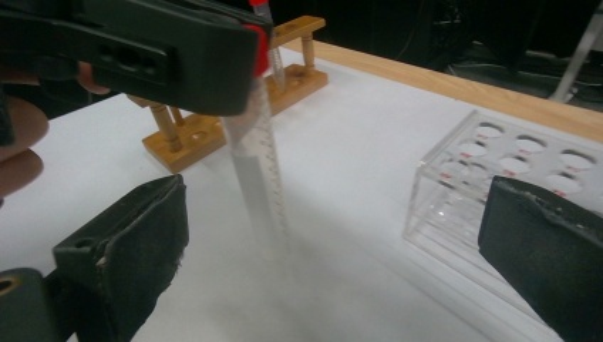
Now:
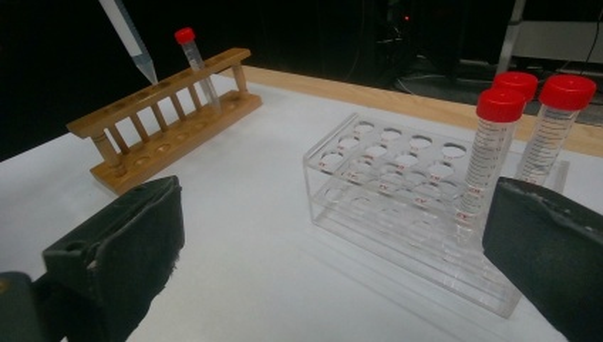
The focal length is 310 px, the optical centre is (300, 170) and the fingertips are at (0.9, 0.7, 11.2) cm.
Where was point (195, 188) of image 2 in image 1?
[257, 174]
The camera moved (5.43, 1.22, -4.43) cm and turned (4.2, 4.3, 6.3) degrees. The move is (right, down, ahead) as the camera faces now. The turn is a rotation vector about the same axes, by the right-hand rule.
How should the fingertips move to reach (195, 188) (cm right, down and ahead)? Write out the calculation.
Same point in image 1: (257, 174)
Lens distortion: small
Corrected for the turn = (257, 174) rotated by (-4.2, -4.3, -6.3) degrees = (235, 203)
Shift in x = 235 - 195 = 40 px
Pixels from centre = 235 - 300 = -65 px
Depth = (focal length * move right - pixels from centre * move ahead) / shift = (310 * 5.43 - (-65) * (-4.43)) / 40 = (1683.3 - 287.95) / 40 = 1395.35 / 40 = 34.9 cm
Right of the camera = (x - centre x) * depth / focal length = (195 - 300) * 34.9 / 310 = -11.8 cm
Down from the camera = (y - centre y) * depth / focal length = (188 - 170) * 34.9 / 310 = 2.0 cm
Offset = (right, down, depth) - fingertips = (-11.8, 2.0, 34.9) - (0.9, 0.7, 11.2) = (-12.7, 1.3, 23.7) cm
Between the fingers? no
